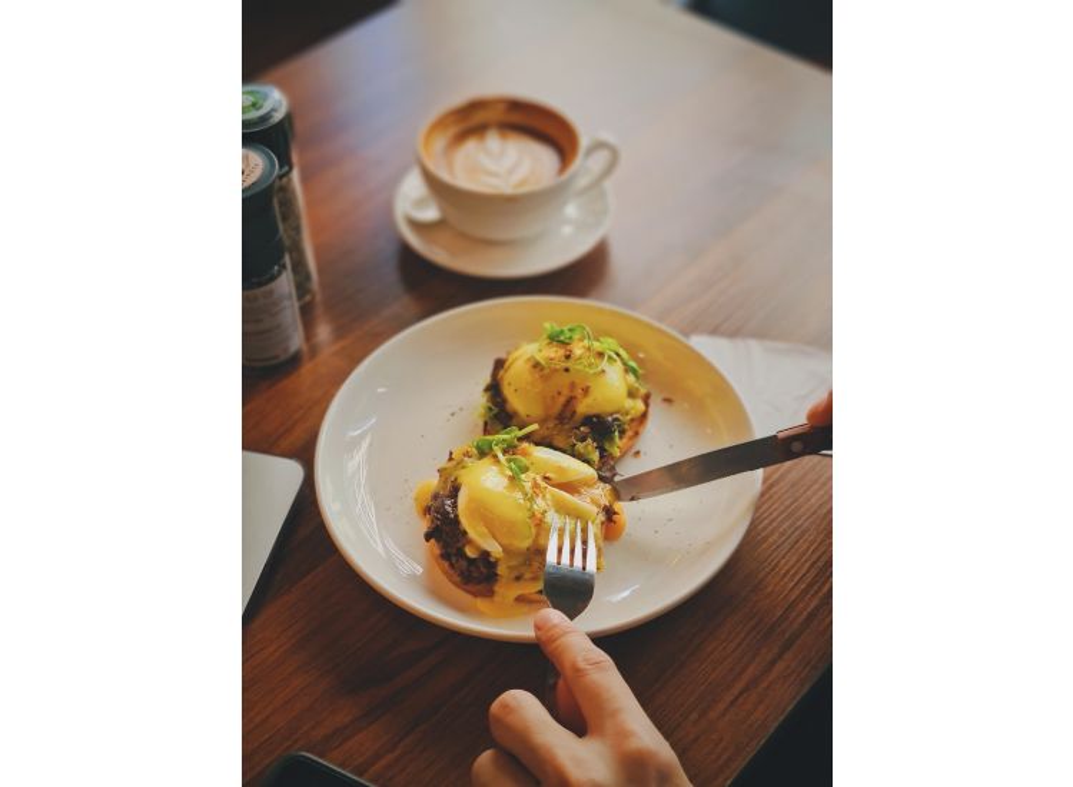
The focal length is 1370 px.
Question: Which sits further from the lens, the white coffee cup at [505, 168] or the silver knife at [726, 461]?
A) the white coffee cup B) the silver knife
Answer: A

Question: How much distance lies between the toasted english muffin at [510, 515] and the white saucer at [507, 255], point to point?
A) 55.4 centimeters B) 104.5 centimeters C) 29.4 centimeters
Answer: C

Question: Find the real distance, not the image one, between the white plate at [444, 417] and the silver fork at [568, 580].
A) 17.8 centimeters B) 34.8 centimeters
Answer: A

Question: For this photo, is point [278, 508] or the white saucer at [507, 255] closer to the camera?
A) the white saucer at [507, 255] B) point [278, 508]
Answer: B

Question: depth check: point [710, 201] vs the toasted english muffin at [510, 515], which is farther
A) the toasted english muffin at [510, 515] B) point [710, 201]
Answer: B

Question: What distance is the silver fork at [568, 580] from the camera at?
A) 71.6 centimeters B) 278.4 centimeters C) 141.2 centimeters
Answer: A

